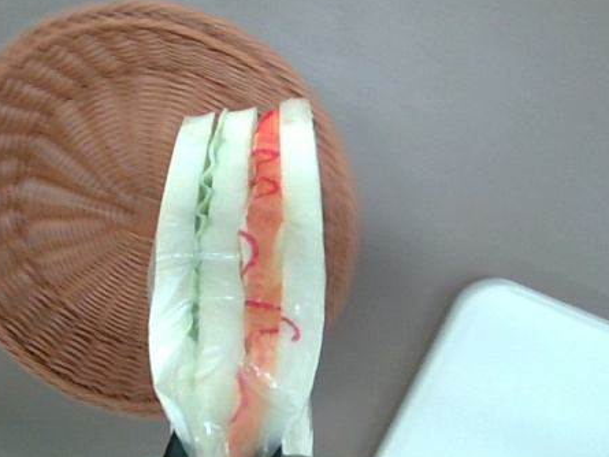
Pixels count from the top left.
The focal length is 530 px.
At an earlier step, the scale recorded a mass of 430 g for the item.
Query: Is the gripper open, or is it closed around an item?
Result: Closed around an item
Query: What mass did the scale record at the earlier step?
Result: 430 g
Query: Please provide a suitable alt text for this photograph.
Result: A wrapped toy-like sandwich is held above a wicker basket on a grey surface, with a white object nearby.
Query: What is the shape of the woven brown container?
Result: The woven brown container is round.
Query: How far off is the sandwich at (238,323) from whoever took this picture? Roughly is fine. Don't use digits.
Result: Fourteen centimetres.
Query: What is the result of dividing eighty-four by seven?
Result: Eighty-four divided by seven is twelve.
